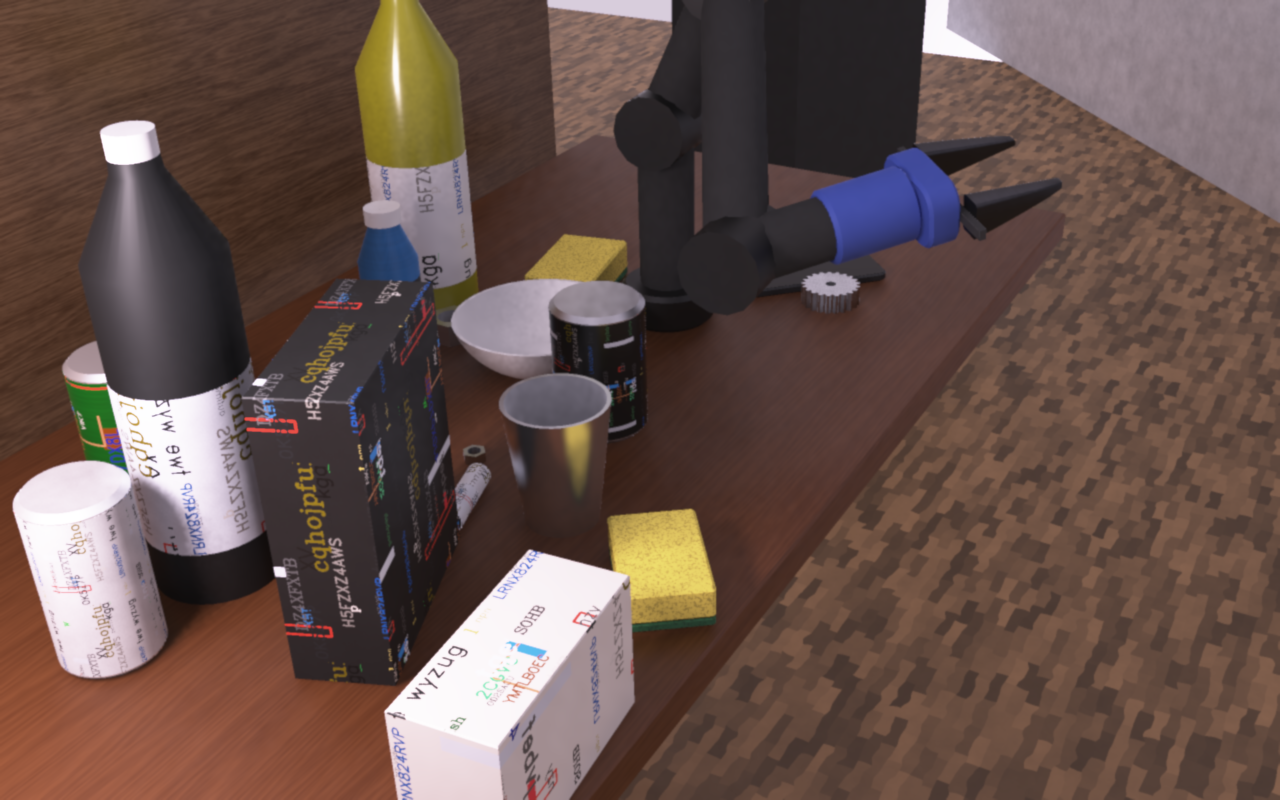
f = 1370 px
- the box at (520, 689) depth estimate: 68 cm
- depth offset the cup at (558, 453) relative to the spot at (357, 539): 14 cm
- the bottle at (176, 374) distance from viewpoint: 82 cm
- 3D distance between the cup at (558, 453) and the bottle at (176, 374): 25 cm
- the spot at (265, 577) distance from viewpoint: 92 cm
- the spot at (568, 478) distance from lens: 93 cm
